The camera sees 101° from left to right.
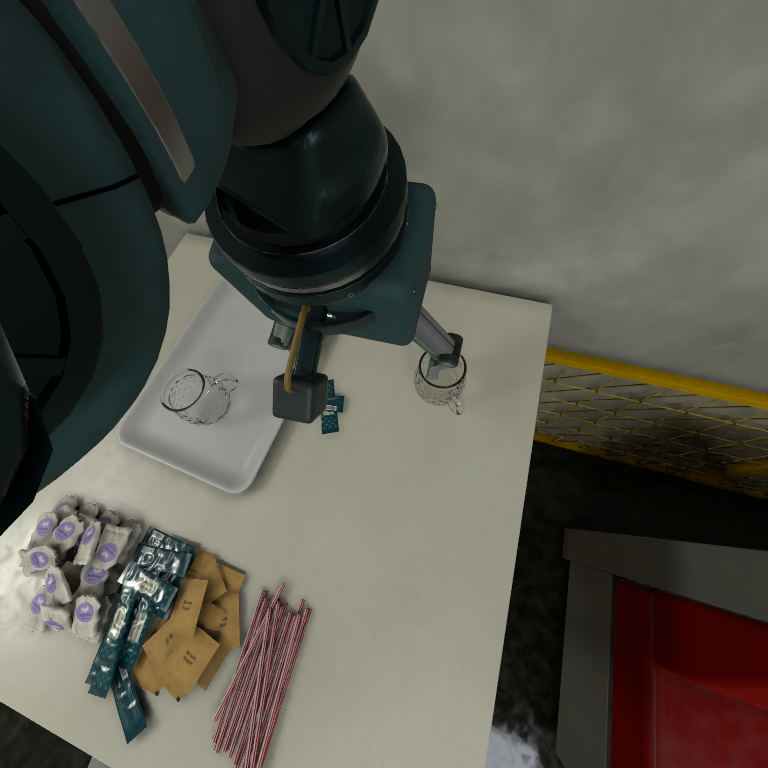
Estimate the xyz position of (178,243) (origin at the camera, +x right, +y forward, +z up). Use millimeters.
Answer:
(-507, 770, 347)

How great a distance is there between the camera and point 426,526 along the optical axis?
449 millimetres

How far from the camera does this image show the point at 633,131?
0.331 m

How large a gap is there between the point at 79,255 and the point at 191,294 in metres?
0.712

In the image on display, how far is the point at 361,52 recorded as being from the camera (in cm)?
33.6

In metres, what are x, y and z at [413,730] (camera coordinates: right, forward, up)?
(0.035, 0.368, -0.409)

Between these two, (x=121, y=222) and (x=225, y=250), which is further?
(x=225, y=250)

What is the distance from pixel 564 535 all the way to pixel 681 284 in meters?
0.989

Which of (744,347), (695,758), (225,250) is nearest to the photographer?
(225,250)

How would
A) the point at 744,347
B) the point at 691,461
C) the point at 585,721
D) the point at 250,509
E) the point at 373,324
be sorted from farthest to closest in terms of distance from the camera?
1. the point at 691,461
2. the point at 585,721
3. the point at 744,347
4. the point at 250,509
5. the point at 373,324

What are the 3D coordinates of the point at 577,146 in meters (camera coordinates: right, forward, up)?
(0.221, 0.357, 0.271)

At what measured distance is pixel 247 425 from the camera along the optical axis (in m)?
0.525

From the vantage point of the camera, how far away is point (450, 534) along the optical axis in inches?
17.42

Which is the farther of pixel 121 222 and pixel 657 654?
pixel 657 654

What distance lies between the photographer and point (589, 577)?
93.3 centimetres

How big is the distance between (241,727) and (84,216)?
57.1cm

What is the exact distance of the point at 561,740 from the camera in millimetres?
877

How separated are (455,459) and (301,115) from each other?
46.0 cm

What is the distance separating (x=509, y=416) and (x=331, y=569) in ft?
1.147

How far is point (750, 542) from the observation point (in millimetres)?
1092

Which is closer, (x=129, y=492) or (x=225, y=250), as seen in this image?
(x=225, y=250)

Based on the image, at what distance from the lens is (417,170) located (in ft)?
1.426

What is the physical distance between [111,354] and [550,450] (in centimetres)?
142.7
